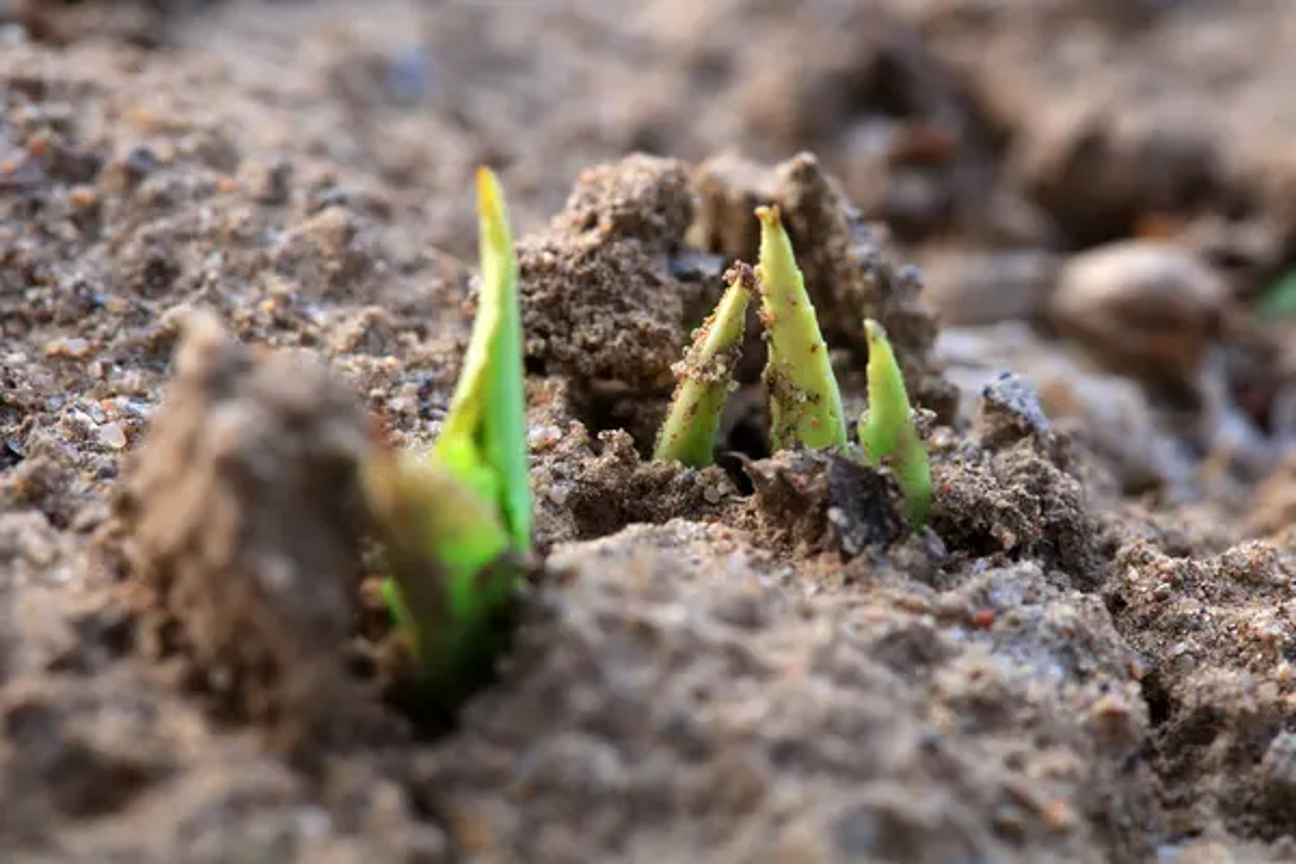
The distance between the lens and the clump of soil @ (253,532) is 143 mm.
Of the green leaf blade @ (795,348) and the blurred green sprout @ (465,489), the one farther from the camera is the green leaf blade.
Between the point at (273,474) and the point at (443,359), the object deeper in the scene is the point at (443,359).
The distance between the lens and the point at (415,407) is 202 mm.
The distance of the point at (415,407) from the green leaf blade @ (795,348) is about 43 mm.
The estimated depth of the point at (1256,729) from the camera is 173 mm.
